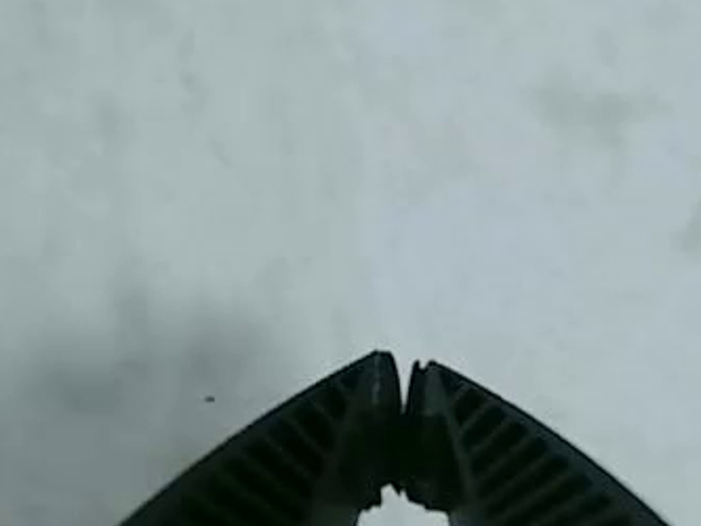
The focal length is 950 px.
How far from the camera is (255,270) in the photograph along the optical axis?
0.134 meters

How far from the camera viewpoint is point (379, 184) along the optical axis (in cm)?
13.9

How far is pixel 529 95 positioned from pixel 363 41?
0.089 ft

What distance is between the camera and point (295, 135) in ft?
0.449

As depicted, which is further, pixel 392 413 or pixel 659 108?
pixel 659 108

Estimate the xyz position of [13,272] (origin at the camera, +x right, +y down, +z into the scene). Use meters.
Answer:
(-0.043, 0.001, 0.127)

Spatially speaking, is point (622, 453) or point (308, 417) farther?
point (622, 453)

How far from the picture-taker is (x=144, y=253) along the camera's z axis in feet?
0.428

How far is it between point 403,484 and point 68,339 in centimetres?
4.7

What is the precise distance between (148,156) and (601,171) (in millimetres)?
68

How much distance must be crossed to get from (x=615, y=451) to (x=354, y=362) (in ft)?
0.155

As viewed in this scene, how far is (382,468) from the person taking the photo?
115mm

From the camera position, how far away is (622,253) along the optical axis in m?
0.146

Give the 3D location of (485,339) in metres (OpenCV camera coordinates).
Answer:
(0.020, 0.011, 0.140)

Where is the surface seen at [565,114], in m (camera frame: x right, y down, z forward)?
(0.034, -0.023, 0.147)

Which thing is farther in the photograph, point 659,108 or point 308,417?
point 659,108

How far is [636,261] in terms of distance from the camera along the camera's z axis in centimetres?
14.7

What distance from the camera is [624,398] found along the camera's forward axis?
143mm

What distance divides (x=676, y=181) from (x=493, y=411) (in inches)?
2.42

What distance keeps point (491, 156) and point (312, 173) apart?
0.028m

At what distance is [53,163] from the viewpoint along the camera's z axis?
12.9 cm
